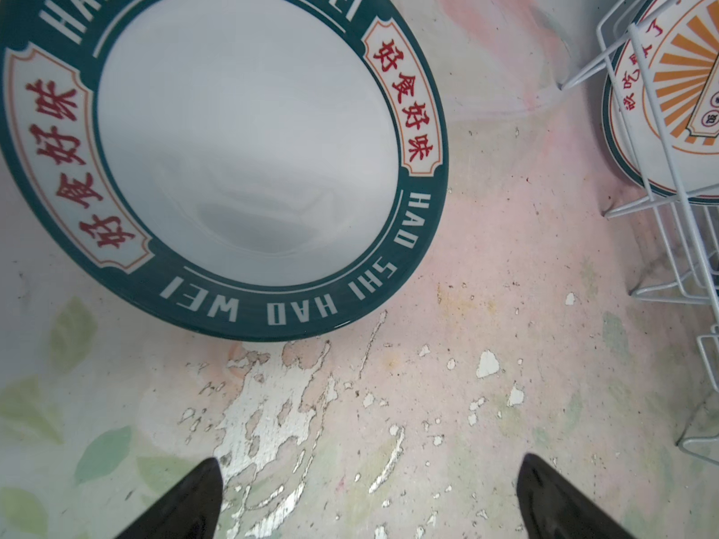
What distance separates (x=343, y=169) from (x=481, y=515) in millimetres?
242

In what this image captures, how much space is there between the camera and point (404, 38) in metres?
0.190

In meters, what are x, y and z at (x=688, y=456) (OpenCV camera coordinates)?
(0.337, 0.178, 0.285)

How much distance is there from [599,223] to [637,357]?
125 mm

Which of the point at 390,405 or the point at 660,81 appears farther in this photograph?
the point at 660,81

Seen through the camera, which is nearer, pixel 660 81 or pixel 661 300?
pixel 660 81

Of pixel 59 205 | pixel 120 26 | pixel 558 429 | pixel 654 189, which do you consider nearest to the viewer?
pixel 59 205

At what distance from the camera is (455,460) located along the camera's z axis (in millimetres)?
198

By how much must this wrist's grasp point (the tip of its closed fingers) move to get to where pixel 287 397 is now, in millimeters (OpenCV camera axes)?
(-43, 10, 79)

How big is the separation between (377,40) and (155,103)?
0.418 feet

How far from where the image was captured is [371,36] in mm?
190

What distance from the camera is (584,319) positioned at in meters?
0.255

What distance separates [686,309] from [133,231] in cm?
48.1

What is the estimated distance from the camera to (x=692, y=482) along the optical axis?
283 millimetres

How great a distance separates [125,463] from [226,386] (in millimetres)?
53

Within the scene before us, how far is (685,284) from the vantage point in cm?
31.0

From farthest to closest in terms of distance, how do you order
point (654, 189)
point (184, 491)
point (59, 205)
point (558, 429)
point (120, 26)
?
1. point (654, 189)
2. point (558, 429)
3. point (120, 26)
4. point (59, 205)
5. point (184, 491)

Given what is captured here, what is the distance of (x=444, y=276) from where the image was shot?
0.213 m

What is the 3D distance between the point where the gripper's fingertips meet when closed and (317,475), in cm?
9.9

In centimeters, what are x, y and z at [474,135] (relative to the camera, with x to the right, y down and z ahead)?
(8.8, -9.4, 23.6)

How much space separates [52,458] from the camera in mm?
133

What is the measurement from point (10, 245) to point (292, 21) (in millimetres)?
176

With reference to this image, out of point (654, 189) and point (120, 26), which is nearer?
point (120, 26)

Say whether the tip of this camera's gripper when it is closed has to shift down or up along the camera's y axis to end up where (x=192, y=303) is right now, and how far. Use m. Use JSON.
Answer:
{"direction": "up", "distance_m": 0.044}

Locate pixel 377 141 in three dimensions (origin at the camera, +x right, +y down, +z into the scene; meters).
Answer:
(0.011, -0.074, 0.197)

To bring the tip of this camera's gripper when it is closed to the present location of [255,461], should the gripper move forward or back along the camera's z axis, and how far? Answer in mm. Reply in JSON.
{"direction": "forward", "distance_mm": 70}

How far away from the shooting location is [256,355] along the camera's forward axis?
16.7 centimetres
